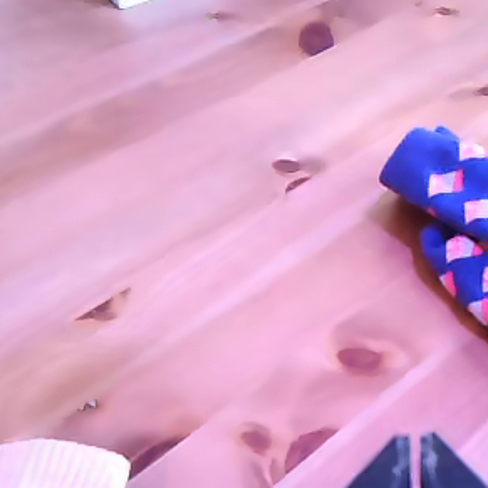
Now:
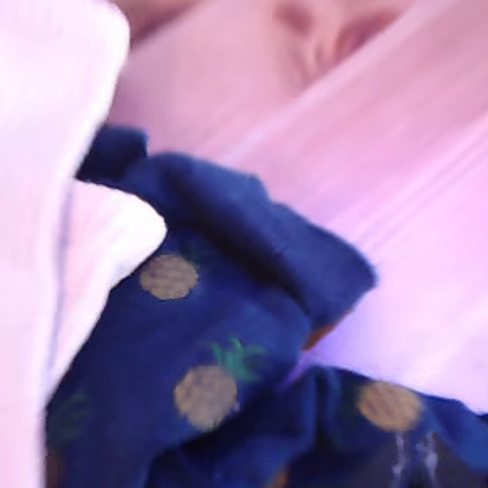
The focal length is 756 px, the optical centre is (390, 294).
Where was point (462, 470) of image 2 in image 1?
on the gripper
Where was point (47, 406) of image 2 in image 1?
out of view
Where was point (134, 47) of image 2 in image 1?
[135, 474]
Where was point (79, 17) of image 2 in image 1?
[93, 464]
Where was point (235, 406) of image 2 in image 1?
out of view
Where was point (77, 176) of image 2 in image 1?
out of view
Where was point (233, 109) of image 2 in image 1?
out of view
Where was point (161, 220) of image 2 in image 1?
out of view
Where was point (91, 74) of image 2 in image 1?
out of view
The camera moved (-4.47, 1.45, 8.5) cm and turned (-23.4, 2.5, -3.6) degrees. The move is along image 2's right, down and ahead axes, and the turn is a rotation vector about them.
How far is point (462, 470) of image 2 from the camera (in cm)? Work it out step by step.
Match in image 1: it moves with the camera, so can't triangulate
Estimated depth ≈ 11.5 cm
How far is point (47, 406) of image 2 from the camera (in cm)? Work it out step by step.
Match in image 1: out of view, so can't triangulate
Estimated depth ≈ 17.6 cm
